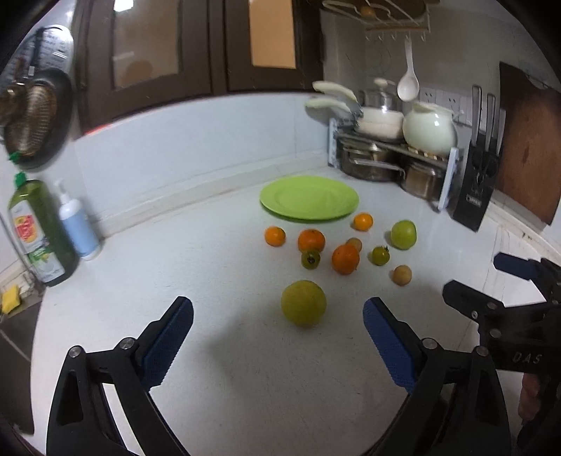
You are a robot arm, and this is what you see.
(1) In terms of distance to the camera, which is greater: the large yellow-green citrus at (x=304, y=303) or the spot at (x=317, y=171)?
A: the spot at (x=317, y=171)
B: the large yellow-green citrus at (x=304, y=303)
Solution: A
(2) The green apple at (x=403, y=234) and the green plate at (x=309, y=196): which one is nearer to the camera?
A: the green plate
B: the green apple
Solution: B
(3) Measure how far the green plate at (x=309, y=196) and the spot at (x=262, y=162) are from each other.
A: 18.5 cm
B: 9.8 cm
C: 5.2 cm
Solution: A
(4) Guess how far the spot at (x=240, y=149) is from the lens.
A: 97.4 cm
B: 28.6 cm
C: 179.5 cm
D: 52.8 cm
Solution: D
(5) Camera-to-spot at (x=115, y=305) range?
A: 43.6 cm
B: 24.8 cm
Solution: B
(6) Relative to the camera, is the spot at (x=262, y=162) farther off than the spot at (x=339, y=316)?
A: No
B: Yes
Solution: B
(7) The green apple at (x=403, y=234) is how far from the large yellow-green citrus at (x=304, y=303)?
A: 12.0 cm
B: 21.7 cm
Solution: B
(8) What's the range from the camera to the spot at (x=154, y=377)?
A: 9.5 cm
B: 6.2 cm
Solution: B
